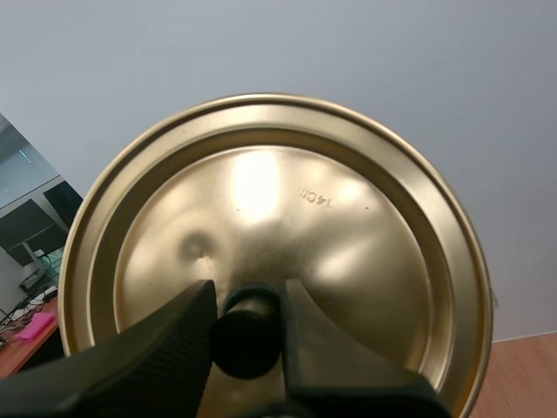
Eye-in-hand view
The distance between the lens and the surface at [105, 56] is 399 mm.
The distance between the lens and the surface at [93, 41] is 391 mm.
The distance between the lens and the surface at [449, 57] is 347 mm.
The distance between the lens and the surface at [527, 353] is 515 mm.
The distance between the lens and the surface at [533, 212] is 425 mm.
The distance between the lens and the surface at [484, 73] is 350 mm.
